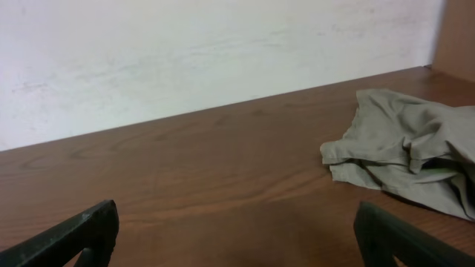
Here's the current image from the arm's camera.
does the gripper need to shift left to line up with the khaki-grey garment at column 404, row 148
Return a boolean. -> False
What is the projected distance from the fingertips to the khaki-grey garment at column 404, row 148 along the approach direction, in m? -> 0.167
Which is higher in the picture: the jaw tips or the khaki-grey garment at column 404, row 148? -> The khaki-grey garment at column 404, row 148
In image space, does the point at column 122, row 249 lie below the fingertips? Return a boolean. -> True
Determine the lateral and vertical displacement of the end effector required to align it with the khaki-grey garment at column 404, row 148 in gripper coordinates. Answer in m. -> 0.190 right; 0.057 down
